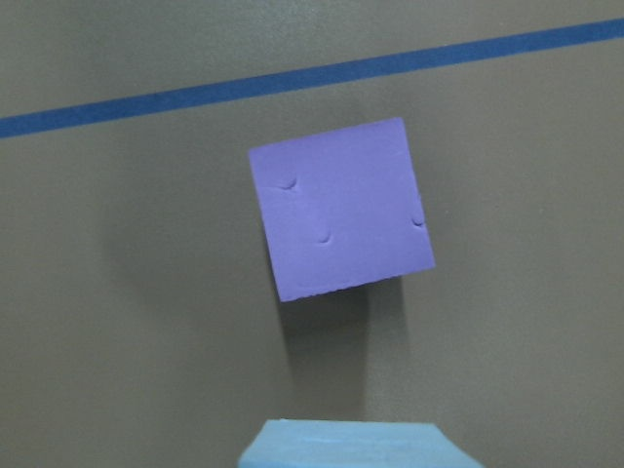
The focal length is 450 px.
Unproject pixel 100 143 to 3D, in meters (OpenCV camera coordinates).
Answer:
(-0.107, -0.045, 0.228)

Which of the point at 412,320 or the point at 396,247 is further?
the point at 412,320

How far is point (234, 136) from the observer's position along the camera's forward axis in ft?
0.756

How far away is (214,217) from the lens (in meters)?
0.231

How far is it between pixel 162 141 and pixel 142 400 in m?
0.133

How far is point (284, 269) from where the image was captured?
172mm

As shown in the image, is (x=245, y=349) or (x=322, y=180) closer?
(x=322, y=180)

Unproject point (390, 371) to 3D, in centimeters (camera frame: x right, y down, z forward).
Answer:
(4.1, 7.3, 23.5)

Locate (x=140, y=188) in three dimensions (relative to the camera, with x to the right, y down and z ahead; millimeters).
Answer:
(-87, -22, 229)

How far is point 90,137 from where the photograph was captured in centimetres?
22.8

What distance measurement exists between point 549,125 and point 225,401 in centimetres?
22.2

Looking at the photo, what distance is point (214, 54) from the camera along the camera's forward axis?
230 millimetres

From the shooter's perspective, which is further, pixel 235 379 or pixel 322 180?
pixel 235 379

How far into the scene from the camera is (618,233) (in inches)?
9.38

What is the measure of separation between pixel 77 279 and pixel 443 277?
7.40 inches

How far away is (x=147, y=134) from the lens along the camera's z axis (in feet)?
0.751

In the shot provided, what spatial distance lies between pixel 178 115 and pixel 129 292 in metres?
0.094

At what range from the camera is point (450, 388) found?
236 millimetres

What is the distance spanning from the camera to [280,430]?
5.98 inches

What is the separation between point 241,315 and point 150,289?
0.158 feet

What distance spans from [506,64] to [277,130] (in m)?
0.125
